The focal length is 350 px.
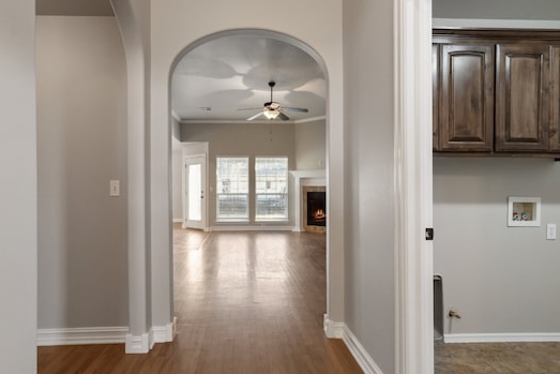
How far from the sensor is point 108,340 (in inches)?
107

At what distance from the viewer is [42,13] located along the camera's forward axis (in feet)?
8.35

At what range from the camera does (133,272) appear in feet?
8.20

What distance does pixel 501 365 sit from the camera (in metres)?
2.64

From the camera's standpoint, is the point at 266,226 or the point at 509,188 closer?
the point at 509,188

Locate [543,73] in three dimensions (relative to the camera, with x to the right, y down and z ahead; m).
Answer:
(1.86, -0.81, 2.58)

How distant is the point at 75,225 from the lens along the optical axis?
2.68m

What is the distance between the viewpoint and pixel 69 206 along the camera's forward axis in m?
2.67

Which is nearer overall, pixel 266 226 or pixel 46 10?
pixel 46 10

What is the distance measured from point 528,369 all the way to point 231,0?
11.5ft

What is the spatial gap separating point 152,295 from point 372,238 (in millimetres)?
1708

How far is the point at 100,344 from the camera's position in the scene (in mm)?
2686

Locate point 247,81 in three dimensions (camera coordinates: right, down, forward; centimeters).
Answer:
(-55, -177, 574)

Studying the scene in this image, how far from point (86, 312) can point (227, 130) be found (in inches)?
272

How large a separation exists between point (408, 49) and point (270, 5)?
143 cm

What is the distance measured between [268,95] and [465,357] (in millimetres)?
5234

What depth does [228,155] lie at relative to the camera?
361 inches

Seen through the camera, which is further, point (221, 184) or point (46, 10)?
point (221, 184)

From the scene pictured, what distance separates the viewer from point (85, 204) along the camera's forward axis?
268 centimetres

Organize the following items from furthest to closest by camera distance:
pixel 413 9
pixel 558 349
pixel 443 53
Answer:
1. pixel 558 349
2. pixel 443 53
3. pixel 413 9

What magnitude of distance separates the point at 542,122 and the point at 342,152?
4.56 feet

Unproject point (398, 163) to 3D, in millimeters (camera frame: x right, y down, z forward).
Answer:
(619, -127, 1872)

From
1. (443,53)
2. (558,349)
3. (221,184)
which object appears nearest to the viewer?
(443,53)
